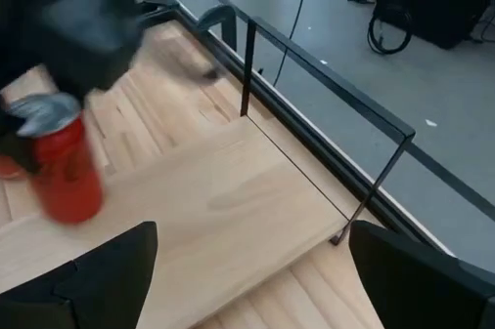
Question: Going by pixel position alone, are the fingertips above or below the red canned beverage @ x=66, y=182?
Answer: below

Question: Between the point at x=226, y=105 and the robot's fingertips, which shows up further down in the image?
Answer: the robot's fingertips

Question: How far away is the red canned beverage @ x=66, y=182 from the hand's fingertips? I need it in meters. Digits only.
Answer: 0.231

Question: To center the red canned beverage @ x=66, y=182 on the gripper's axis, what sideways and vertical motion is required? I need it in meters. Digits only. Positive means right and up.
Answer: -0.154, -0.046

